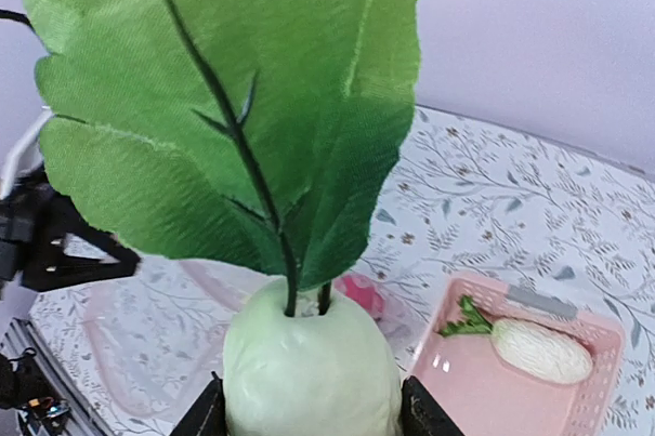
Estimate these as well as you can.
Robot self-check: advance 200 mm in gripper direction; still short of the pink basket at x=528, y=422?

No

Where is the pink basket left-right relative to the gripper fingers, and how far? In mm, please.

242 right

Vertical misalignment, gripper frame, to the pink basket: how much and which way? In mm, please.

263 down

